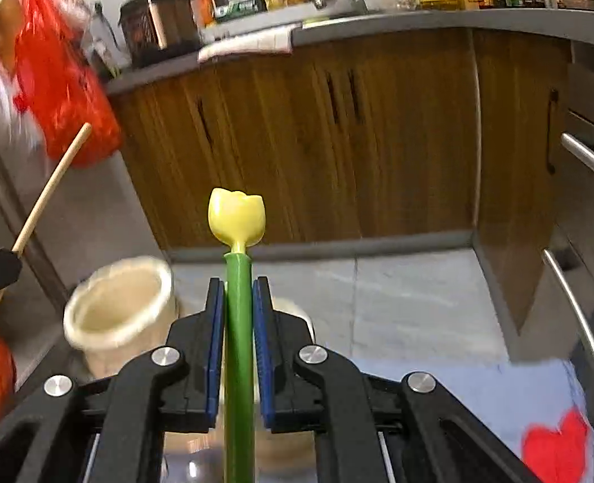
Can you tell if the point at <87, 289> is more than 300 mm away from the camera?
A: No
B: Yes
A
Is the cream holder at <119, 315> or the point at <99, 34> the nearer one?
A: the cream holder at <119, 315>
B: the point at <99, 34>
A
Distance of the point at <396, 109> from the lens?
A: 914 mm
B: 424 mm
A
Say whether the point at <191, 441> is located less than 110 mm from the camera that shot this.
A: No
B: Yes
A
